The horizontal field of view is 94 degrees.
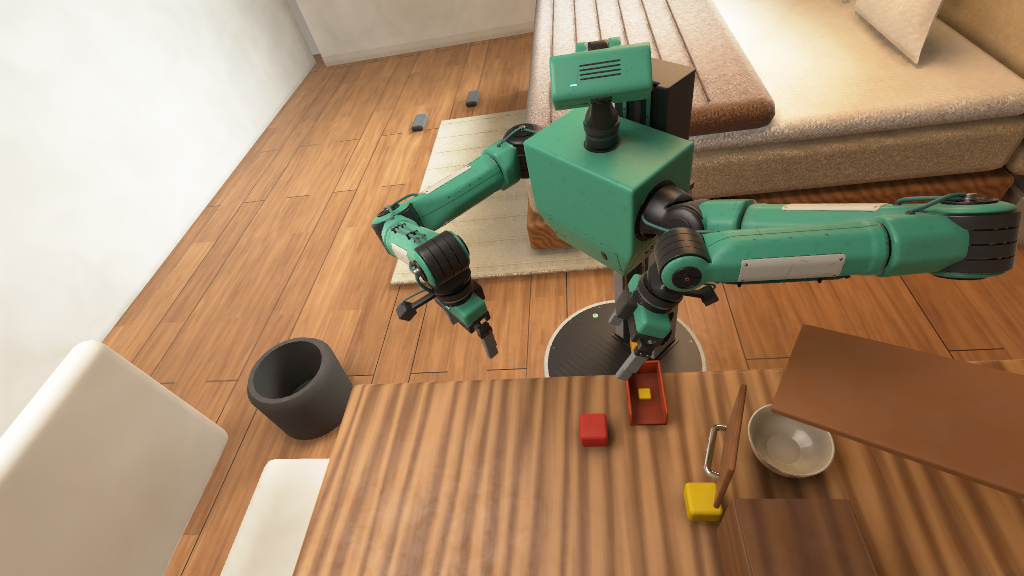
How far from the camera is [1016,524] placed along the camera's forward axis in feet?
2.72

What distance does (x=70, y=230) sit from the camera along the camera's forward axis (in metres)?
2.60

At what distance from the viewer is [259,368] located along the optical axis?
1.98 meters

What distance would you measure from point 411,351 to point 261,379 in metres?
0.64

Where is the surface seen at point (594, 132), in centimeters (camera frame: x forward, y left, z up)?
(98.2, -17.0, 32.0)

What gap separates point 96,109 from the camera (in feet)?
9.15

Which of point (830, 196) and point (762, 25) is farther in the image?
point (762, 25)

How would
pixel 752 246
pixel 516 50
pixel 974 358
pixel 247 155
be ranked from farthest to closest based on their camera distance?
pixel 516 50 → pixel 247 155 → pixel 974 358 → pixel 752 246

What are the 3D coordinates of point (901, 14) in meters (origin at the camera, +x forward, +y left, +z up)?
(2.002, -1.634, 1.147)

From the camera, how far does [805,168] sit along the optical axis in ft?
6.76

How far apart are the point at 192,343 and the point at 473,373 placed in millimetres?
1624

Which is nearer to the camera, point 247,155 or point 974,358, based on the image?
point 974,358

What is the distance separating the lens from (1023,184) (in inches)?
83.44

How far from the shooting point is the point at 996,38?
200.5 cm

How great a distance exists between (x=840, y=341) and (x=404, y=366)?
1807mm

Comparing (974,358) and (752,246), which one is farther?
(974,358)

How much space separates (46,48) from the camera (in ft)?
8.37

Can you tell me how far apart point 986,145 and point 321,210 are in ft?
11.32

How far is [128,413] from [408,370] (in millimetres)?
1246

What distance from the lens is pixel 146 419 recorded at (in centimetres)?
104.6

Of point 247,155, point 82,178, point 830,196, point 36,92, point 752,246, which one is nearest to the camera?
point 752,246

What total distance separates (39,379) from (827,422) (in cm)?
333.3

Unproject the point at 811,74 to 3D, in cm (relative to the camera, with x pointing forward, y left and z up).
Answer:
(214.7, -134.7, 96.0)
